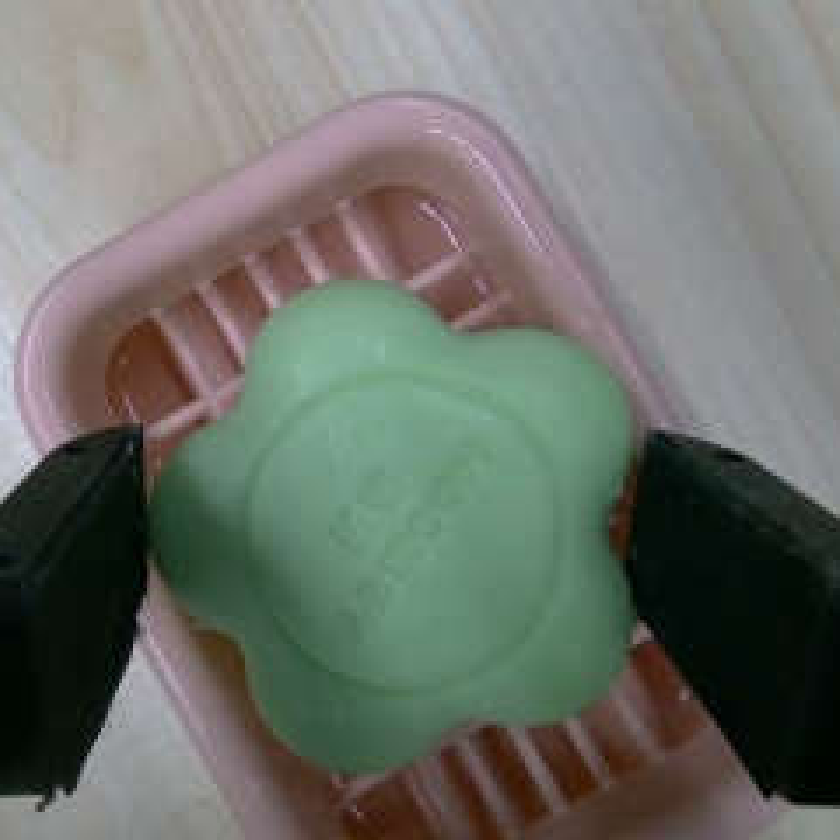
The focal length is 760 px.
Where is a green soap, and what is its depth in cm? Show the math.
Position in the image: (379, 512)
Edge pixels: (392, 288), (392, 764)
Size in the image = 764 - 288 = 476 px
Physical size ≈ 6.0 cm
Depth = focal length × physical size / size in the image = 760 × 6.0 / 476 = 9.6 cm
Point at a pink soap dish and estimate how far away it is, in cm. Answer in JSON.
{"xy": [393, 197], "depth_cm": 12.3}
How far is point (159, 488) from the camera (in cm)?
8.5
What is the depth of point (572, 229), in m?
0.14
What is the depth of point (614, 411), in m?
0.10
